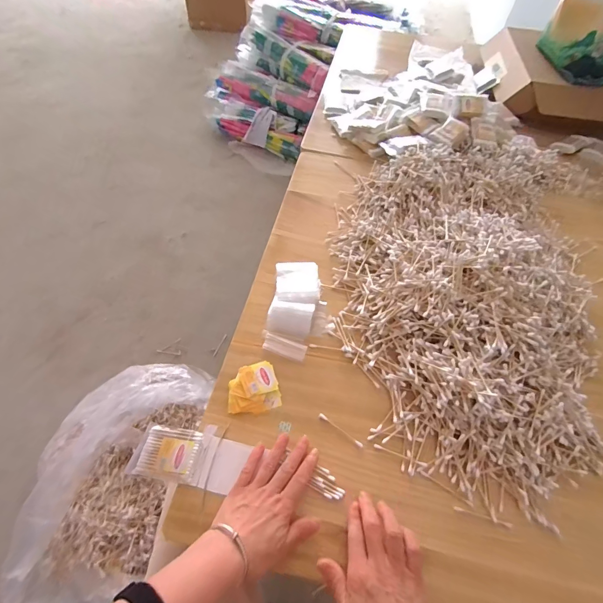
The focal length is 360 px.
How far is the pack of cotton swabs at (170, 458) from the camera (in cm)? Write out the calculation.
Opposite edges: (133, 453), (199, 466)
Physical size: about 8.5 cm
Apparent size = sqrt((199 - 133)^2 + (466 - 453)^2) = 67 px
Depth = focal length * physical size / apparent size = 360 * 8.5 / 67 = 45.7 cm
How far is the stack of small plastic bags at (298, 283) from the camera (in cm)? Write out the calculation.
Opposite edges: (275, 283), (320, 283)
Physical size: about 7.3 cm
Apparent size = 320 - 275 = 45 px
Depth = focal length * physical size / apparent size = 360 * 7.3 / 45 = 58.4 cm
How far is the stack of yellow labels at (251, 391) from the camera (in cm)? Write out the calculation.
Opposite edges: (228, 394), (281, 394)
Physical size: about 7.4 cm
Apparent size = 281 - 228 = 53 px
Depth = focal length * physical size / apparent size = 360 * 7.4 / 53 = 50.3 cm
